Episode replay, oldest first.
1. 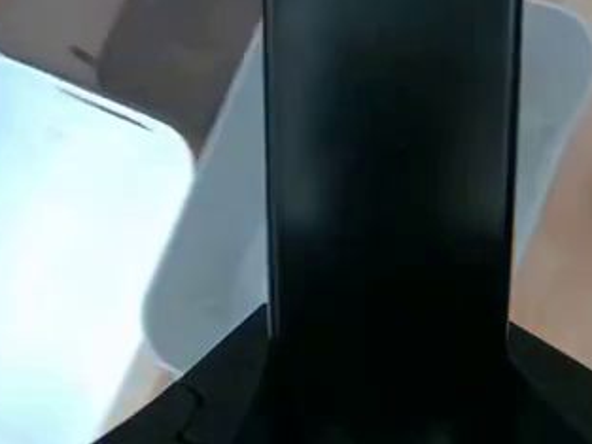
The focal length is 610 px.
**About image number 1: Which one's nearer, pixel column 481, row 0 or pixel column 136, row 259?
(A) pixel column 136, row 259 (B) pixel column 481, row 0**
(B) pixel column 481, row 0

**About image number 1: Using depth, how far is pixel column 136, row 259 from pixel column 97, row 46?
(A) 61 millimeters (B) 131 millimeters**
(B) 131 millimeters

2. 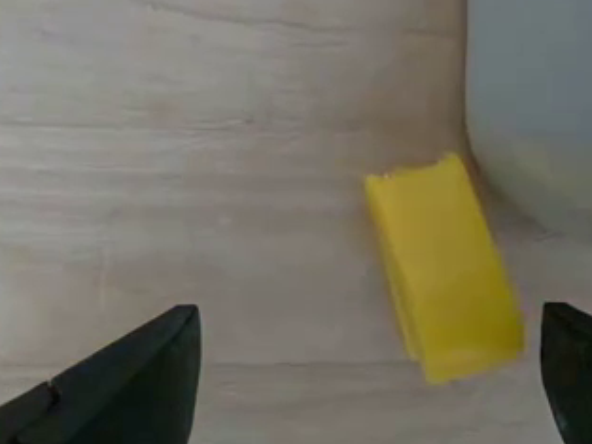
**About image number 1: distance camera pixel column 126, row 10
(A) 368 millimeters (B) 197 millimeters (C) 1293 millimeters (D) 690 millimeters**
(A) 368 millimeters

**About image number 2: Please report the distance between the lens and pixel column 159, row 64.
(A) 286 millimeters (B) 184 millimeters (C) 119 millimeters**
(C) 119 millimeters

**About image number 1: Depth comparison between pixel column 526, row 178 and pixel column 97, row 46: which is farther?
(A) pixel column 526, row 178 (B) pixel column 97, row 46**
(B) pixel column 97, row 46

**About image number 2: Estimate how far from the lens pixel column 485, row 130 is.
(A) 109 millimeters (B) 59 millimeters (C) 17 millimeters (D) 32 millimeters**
(A) 109 millimeters

